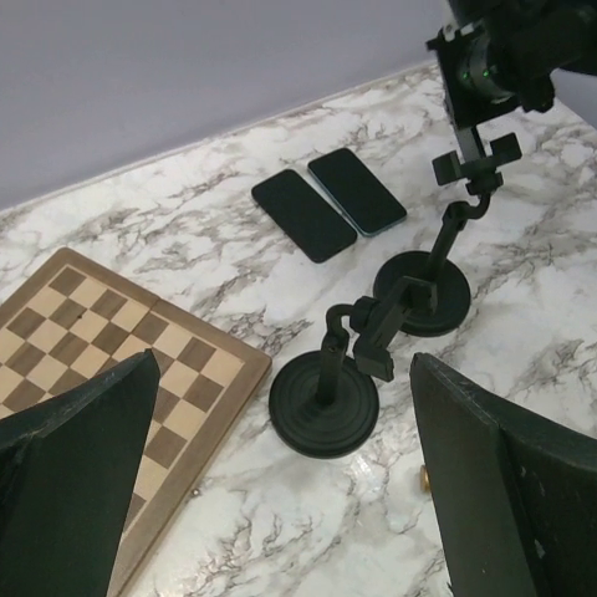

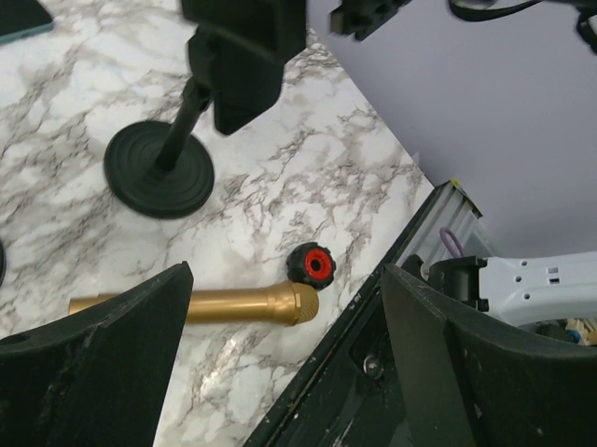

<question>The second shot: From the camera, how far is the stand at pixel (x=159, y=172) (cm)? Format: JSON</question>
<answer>{"answer_cm": 37.6}</answer>
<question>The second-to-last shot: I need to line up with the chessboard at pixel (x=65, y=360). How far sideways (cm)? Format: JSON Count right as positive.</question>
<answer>{"right_cm": -23.6}</answer>
